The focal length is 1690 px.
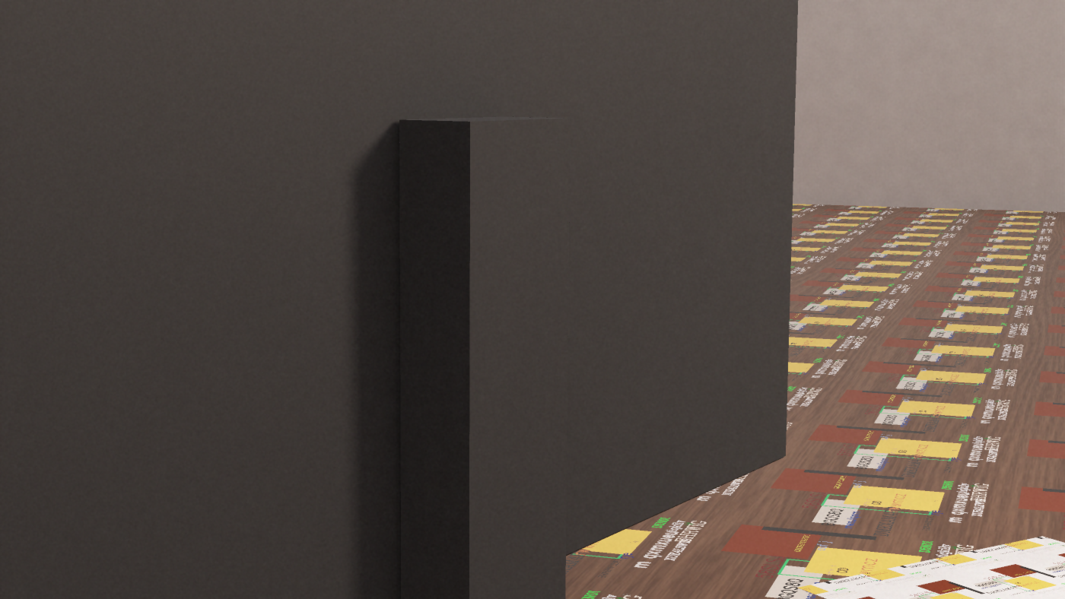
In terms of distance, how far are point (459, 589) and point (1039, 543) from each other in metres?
0.67

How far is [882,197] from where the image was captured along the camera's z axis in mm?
3883

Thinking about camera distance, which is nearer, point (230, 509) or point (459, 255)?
point (230, 509)

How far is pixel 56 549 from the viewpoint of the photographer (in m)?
0.40

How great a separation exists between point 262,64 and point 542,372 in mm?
137

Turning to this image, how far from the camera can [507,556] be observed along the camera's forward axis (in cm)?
51.4

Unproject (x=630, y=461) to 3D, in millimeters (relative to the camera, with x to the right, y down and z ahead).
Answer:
(37, 61, 632)

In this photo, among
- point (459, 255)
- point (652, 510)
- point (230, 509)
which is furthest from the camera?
point (652, 510)

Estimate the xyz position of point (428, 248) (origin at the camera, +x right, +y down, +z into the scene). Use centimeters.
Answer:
(-3.0, -1.5, 49.2)

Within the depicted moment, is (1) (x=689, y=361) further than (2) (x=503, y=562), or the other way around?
(1) (x=689, y=361)

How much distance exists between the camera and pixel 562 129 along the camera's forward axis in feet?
1.71

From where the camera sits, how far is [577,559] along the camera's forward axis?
1031 mm

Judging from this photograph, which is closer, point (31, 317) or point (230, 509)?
point (31, 317)

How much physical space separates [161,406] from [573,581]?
1.950ft

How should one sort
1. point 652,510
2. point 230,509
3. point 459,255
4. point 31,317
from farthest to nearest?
point 652,510 > point 459,255 > point 230,509 > point 31,317

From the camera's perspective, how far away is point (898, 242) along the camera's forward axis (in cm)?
304.6

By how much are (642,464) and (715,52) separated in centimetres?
16.5

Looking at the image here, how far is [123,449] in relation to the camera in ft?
1.35

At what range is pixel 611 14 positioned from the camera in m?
0.59

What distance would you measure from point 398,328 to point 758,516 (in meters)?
0.68

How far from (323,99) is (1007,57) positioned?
351.2cm

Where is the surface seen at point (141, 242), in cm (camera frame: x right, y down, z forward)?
(-9.5, -1.4, 41.1)

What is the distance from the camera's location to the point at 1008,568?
101.7 cm
